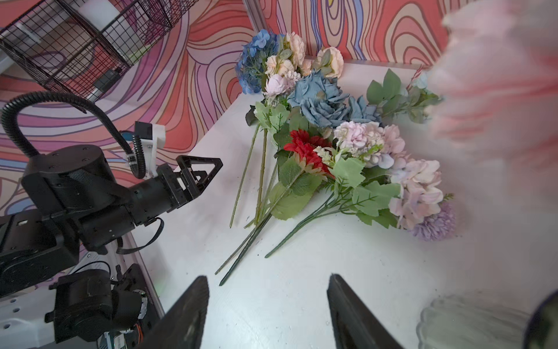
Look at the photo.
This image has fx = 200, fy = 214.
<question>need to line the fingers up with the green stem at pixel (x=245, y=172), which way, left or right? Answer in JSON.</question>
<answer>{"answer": "left"}</answer>
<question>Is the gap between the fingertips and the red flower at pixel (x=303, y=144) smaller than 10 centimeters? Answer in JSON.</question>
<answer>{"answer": false}</answer>
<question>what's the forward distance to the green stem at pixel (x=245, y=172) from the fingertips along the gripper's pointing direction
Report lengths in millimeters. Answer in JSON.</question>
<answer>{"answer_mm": 352}</answer>
